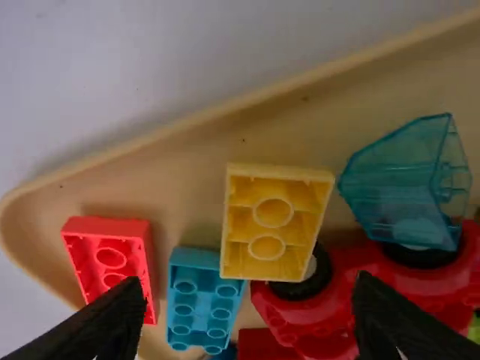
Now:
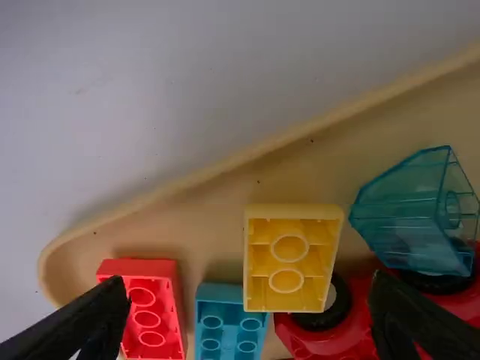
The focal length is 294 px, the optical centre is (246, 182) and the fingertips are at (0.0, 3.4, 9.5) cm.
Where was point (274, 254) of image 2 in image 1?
[256, 218]
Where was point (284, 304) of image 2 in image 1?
[263, 271]
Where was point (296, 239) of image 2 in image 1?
[281, 203]
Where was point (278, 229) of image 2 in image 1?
[262, 190]
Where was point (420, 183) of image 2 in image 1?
[416, 152]
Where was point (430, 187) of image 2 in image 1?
[426, 156]
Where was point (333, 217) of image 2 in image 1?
[322, 180]
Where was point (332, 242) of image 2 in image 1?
[318, 209]
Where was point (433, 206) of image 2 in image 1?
[428, 177]
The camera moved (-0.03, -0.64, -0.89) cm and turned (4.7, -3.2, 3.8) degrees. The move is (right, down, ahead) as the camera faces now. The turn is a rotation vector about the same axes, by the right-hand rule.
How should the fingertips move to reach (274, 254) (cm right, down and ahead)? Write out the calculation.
Same point in image 1: (256, 218)
Lens distortion: small, but the parallax is too slight for a reliable depth
Depth ~ 10.4 cm
Right of the camera = (x - centre x) * depth / focal length = (274 - 246) * 10.4 / 294 = 1.0 cm
Down from the camera = (y - centre y) * depth / focal length = (254 - 182) * 10.4 / 294 = 2.5 cm
From the fingertips = (right, down, depth) - fingertips = (1.0, 2.5, 10.4) - (0.0, 3.4, 9.5) = (1.0, -0.9, 0.9) cm
Between the fingers? maybe
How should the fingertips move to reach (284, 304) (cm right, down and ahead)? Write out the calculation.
Same point in image 1: (263, 271)
Lens distortion: small
Without the rotation = (263, 271) rotated by (-4.7, 3.2, -3.8) degrees = (287, 297)
Parallax in y = 297 - 304 = -7 px, too small to triangulate
Depth ~ 11.6 cm
Right of the camera = (x - centre x) * depth / focal length = (284 - 246) * 11.6 / 294 = 1.5 cm
Down from the camera = (y - centre y) * depth / focal length = (304 - 182) * 11.6 / 294 = 4.8 cm
From the fingertips = (right, down, depth) - fingertips = (1.5, 4.8, 11.6) - (0.0, 3.4, 9.5) = (1.5, 1.4, 2.1) cm
Between the fingers? no
